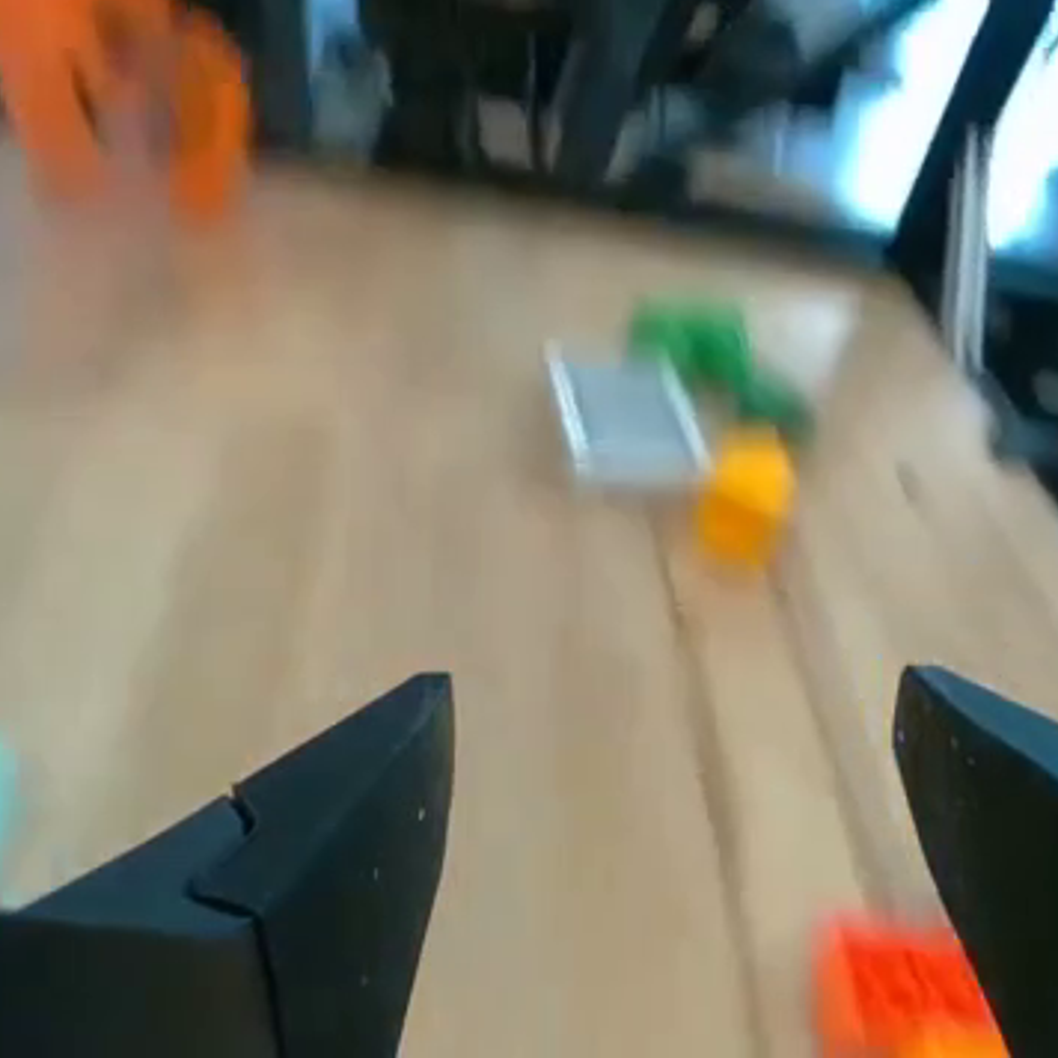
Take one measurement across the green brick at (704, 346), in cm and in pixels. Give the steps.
True size: about 6.4 cm
Edge pixels: (631, 346), (750, 346)
Size in pixels = 750 - 631 = 119 px
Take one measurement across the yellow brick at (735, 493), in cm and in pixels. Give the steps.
True size: about 4.1 cm
Edge pixels: (702, 483), (792, 512)
Size in pixels = sqrt((792 - 702)^2 + (512 - 483)^2) = 95 px
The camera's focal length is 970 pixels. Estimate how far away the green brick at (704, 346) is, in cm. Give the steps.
Depth = focal length * true size / size in pixels = 970 * 6.4 / 119 = 52.2 cm
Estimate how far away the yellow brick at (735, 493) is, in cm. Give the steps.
Depth = focal length * true size / size in pixels = 970 * 4.1 / 95 = 41.9 cm
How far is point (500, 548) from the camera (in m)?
0.390
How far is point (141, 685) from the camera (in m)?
0.303
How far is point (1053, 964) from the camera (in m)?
0.077
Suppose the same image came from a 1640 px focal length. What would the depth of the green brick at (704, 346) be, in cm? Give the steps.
Depth = focal length * true size / size in pixels = 1640 * 6.4 / 119 = 88.2 cm
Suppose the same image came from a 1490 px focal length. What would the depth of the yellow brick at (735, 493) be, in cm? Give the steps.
Depth = focal length * true size / size in pixels = 1490 * 4.1 / 95 = 64.3 cm
